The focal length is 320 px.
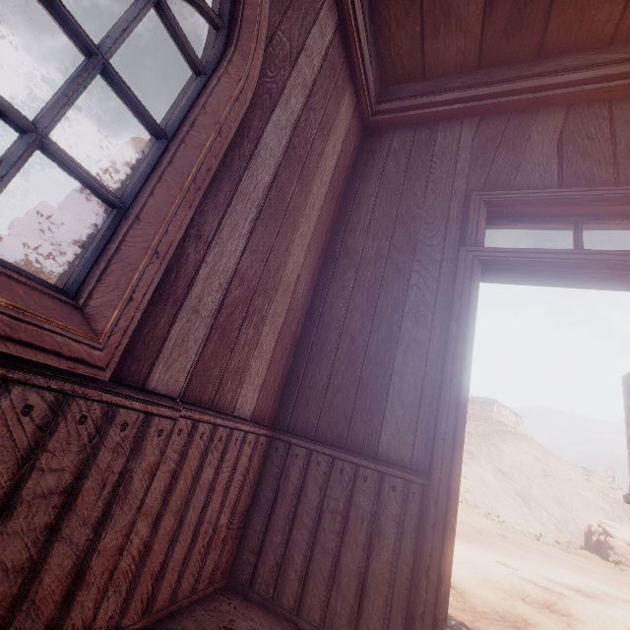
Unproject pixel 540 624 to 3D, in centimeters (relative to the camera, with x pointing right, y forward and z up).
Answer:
(386, 538, -529)

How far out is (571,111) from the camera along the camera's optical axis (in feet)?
7.97

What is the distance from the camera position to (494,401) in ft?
157

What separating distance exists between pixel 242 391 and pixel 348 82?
267 cm

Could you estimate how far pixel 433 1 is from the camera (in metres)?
2.57

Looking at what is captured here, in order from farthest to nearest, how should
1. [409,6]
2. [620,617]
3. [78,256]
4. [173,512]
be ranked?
[620,617] → [409,6] → [173,512] → [78,256]

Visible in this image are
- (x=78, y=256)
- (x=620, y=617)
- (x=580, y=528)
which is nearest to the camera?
(x=78, y=256)

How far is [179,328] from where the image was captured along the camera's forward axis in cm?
132

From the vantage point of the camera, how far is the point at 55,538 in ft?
3.08

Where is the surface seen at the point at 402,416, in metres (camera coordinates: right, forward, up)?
(0.52, 1.89, -0.61)

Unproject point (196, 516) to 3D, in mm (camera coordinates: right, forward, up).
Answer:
(-560, 1487, -950)

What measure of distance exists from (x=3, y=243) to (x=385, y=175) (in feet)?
154

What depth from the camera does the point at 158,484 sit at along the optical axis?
1266 millimetres

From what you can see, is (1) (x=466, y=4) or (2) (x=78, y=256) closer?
(2) (x=78, y=256)

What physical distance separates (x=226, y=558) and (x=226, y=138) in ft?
7.05

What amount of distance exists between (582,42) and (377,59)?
1663 mm

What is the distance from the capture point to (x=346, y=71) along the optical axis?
8.59 feet

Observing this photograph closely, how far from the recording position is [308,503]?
71.4 inches

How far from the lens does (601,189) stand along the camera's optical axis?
79.7 inches

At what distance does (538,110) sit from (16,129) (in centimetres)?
331

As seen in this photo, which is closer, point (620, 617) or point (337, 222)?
point (337, 222)

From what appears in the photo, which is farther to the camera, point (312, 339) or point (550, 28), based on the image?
point (550, 28)

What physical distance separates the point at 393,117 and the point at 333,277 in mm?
1714
